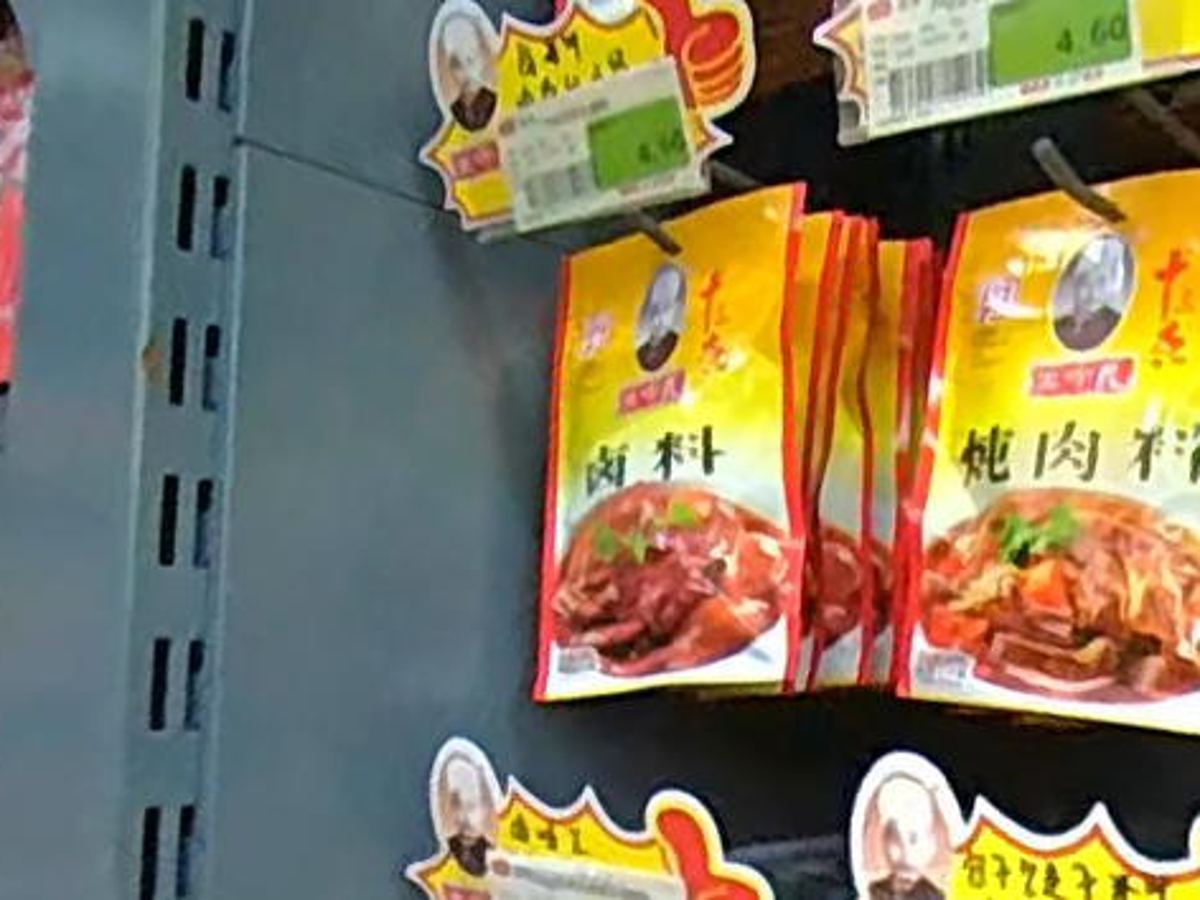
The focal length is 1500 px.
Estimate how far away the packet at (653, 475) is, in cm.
52.0
